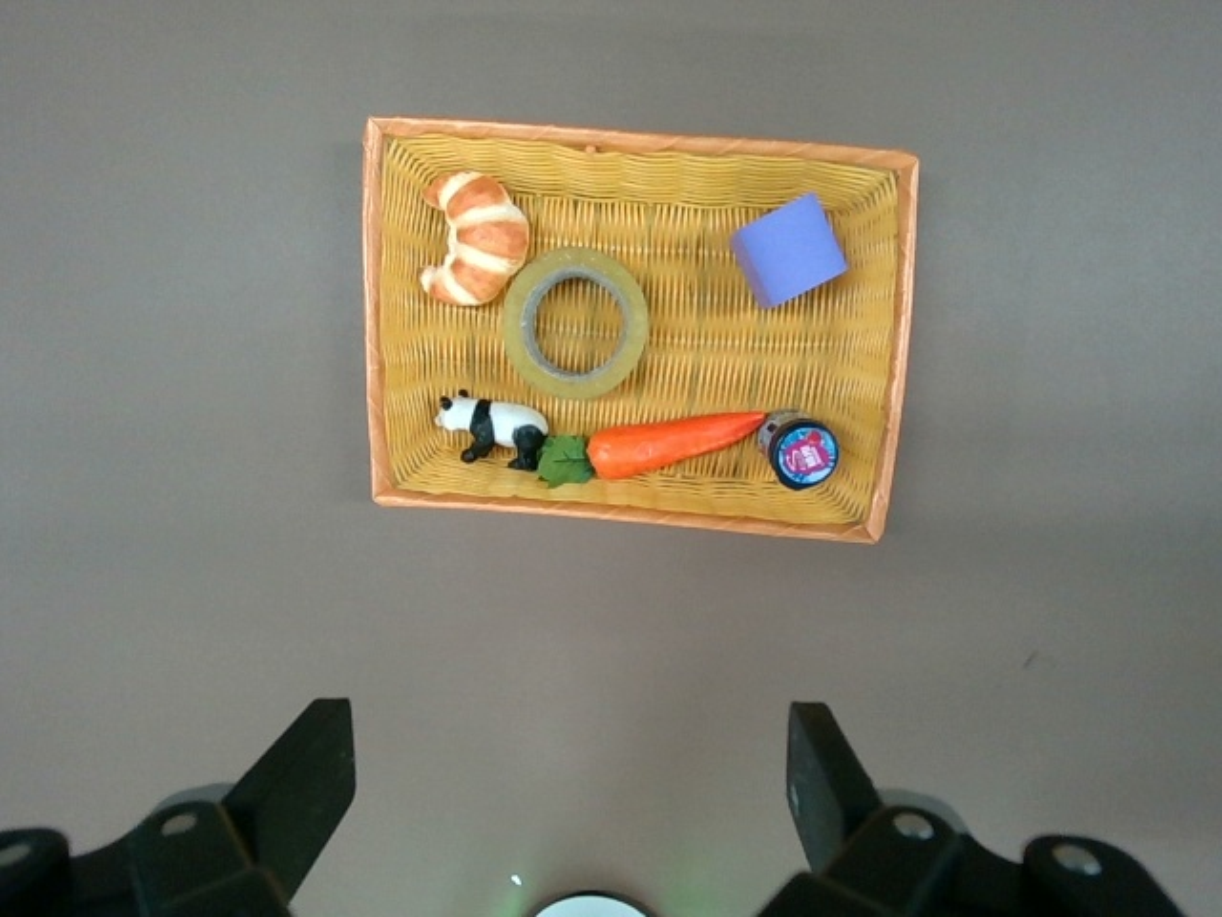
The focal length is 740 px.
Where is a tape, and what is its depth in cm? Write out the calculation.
Location: (562, 266)
Edge pixels: (576, 247), (576, 398)
Size in the image = 398 - 247 = 151 px
Real size ≈ 11.4 cm
Depth = focal length · real size / size in the image = 740 · 11.4 / 151 = 55.9 cm
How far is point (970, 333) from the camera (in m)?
0.591
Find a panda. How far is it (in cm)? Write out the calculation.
Location: (493, 421)
Edge pixels: (437, 419), (540, 446)
Size in the image = √((540 - 437)² + (446 - 419)²) = 106 px
Real size ≈ 8.6 cm
Depth = focal length · real size / size in the image = 740 · 8.6 / 106 = 60.0 cm
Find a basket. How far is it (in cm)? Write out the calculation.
Location: (659, 201)
Edge pixels: (365, 311), (906, 347)
Size in the image = √((906 - 365)² + (347 - 311)²) = 542 px
Real size ≈ 39.7 cm
Depth = focal length · real size / size in the image = 740 · 39.7 / 542 = 54.2 cm
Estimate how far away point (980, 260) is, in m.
0.581
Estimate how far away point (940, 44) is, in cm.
55.5
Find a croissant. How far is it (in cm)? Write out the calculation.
Location: (489, 234)
Edge pixels: (472, 305), (478, 173)
Size in the image = √((478 - 472)² + (305 - 173)²) = 132 px
Real size ≈ 9.6 cm
Depth = focal length · real size / size in the image = 740 · 9.6 / 132 = 53.8 cm
